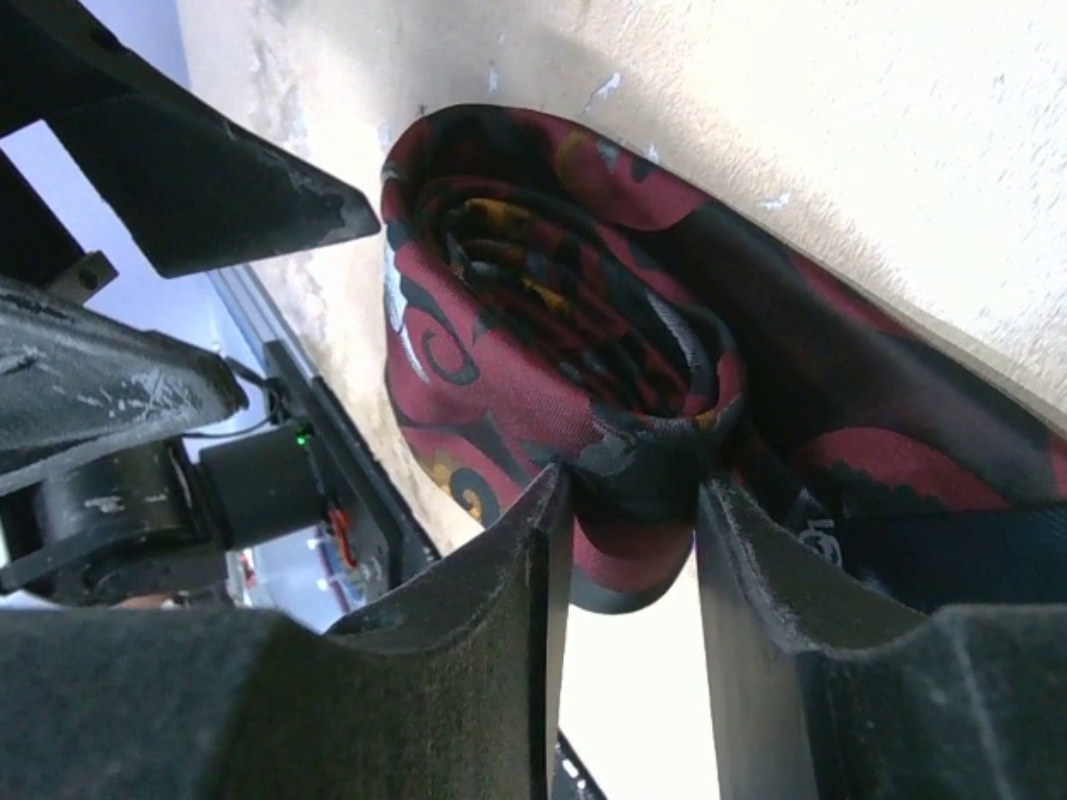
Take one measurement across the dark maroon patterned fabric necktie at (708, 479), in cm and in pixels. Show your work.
True size ≈ 8.0 cm
Opposite edges: (617, 611), (844, 285)
Size in the image = sqrt((844 - 617)^2 + (611 - 285)^2) = 397 px
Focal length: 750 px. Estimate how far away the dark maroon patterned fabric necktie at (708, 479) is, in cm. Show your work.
Depth = focal length * true size / size in the image = 750 * 8.0 / 397 = 15.1 cm
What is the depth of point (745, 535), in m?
0.103
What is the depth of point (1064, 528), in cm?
10.6
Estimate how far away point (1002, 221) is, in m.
0.109
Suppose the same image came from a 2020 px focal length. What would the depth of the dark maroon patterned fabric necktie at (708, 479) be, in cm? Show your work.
Depth = focal length * true size / size in the image = 2020 * 8.0 / 397 = 40.7 cm
